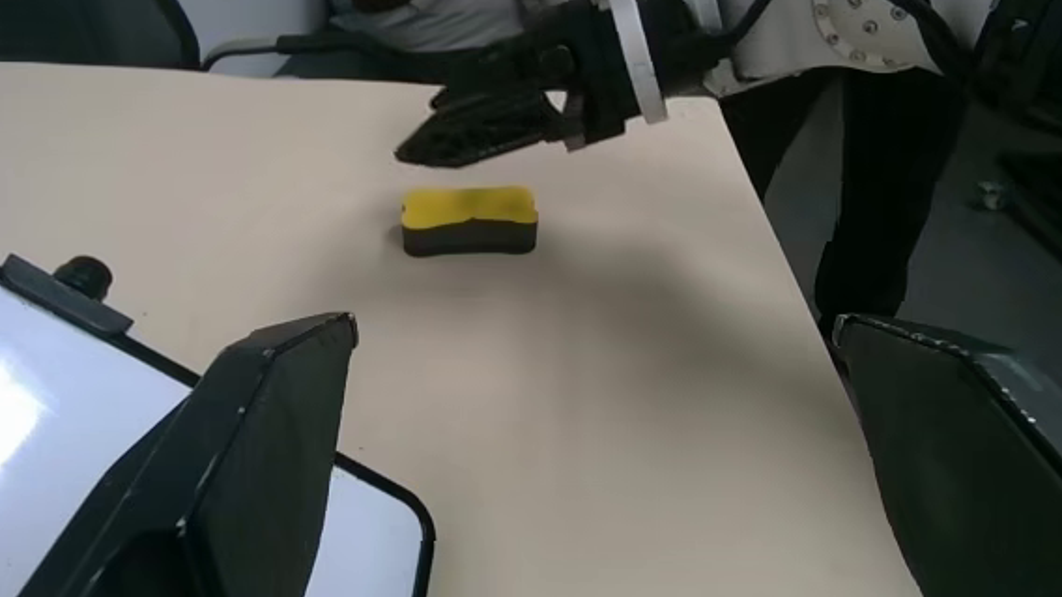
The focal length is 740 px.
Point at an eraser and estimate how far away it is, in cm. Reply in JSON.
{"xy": [470, 219], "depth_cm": 41.1}
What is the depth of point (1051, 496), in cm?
6.3
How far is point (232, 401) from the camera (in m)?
0.069
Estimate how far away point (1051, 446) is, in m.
0.064
